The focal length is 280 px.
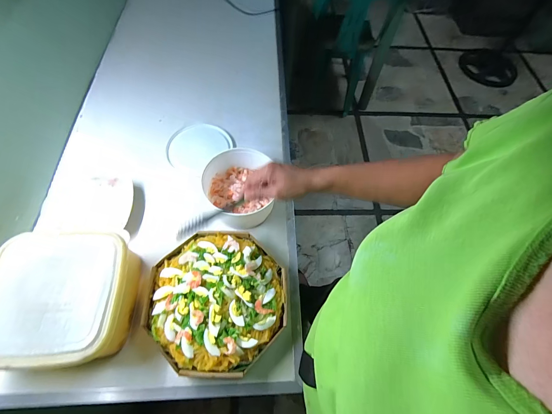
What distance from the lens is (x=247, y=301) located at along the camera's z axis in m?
0.495

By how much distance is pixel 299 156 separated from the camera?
158.6 centimetres

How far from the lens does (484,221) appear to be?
19.0cm

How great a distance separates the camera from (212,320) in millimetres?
482

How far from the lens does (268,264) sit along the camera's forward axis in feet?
1.838

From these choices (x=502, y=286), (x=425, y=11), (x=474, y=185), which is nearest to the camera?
(x=502, y=286)

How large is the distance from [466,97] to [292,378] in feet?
6.696

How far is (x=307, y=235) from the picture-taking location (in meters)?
1.366

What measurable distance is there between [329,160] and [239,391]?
4.302ft

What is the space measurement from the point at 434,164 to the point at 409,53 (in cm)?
197.5

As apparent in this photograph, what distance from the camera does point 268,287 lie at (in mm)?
528

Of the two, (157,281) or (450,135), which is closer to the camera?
(157,281)

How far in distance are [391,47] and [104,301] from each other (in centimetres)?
219.4

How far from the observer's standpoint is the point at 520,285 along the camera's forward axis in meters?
0.158

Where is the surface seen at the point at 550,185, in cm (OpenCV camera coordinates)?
(16.3, -1.3, 16.4)

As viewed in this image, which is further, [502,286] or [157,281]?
[157,281]

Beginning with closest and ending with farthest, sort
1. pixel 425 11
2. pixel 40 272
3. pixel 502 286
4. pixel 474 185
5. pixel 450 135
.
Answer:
1. pixel 502 286
2. pixel 474 185
3. pixel 40 272
4. pixel 450 135
5. pixel 425 11

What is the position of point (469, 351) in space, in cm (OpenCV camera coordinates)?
(10.9, 8.2, 15.6)

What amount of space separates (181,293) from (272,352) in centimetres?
19.8

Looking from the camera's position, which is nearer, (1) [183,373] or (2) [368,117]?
(1) [183,373]

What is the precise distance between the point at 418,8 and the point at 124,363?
2.619m

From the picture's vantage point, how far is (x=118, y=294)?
1.506 feet

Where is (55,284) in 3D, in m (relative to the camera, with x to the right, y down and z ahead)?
(-0.360, 0.126, 0.453)
